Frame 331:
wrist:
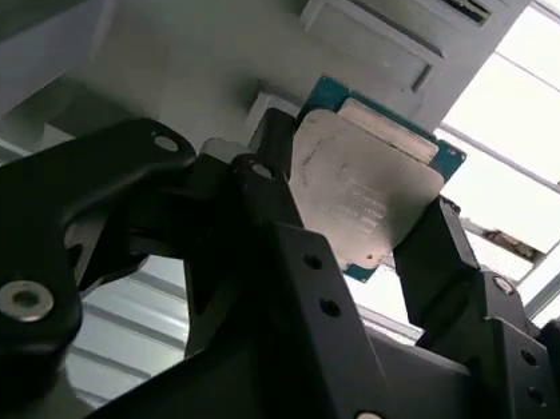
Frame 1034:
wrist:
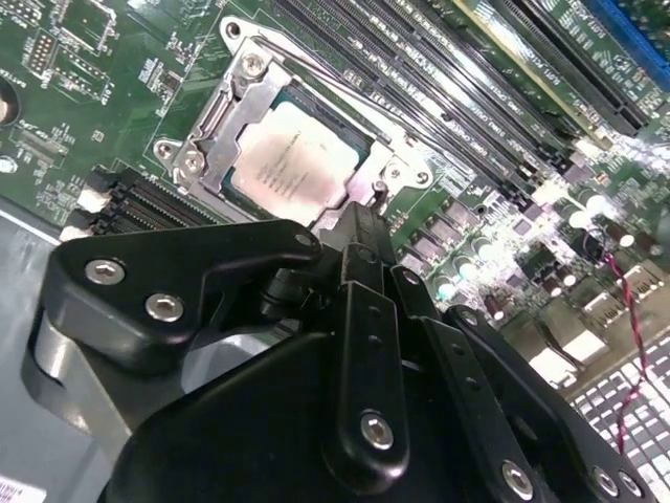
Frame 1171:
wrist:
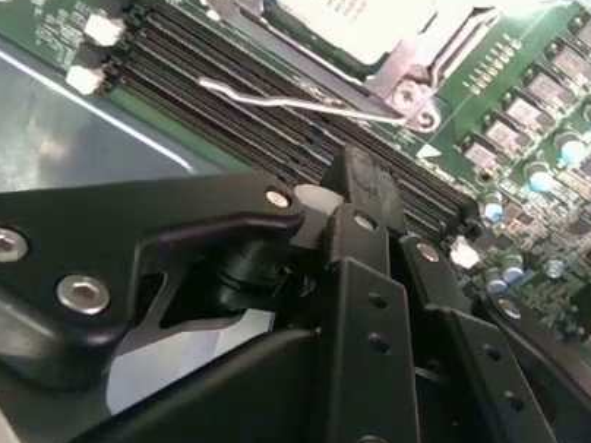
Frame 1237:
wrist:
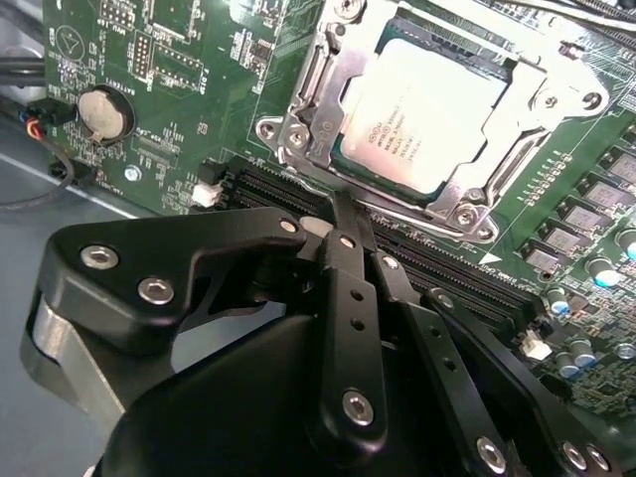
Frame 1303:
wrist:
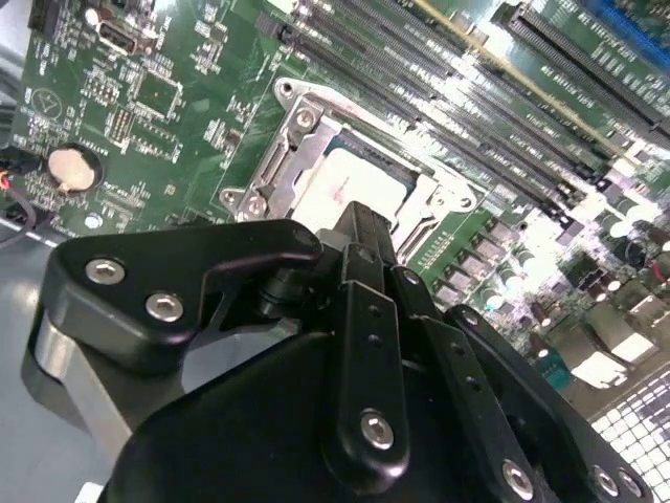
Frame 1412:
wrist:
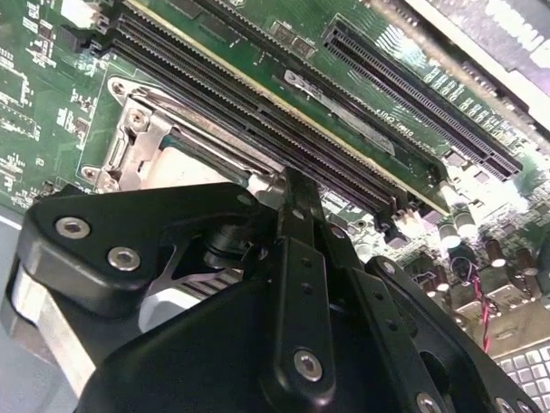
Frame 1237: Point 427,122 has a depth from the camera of 13.2 centimetres.
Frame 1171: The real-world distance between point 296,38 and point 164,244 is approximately 12.0 centimetres.
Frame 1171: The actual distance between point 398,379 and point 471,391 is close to 1.5 centimetres.
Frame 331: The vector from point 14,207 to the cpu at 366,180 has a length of 9.1 centimetres.
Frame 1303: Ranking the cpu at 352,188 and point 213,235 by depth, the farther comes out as the cpu at 352,188.
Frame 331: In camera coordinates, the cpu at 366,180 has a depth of 14.5 centimetres.
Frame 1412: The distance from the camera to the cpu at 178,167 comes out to 16.4 centimetres.
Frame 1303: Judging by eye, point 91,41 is 16.5 centimetres from the camera.
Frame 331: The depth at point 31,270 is 7.0 centimetres.
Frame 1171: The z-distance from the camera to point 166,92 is 21.3 centimetres.
